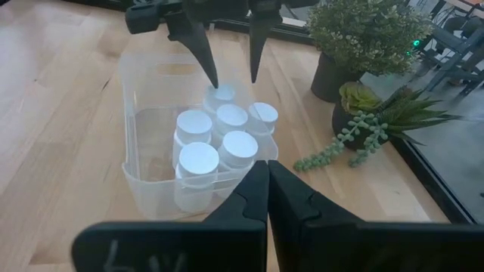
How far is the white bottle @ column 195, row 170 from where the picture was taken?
208 millimetres
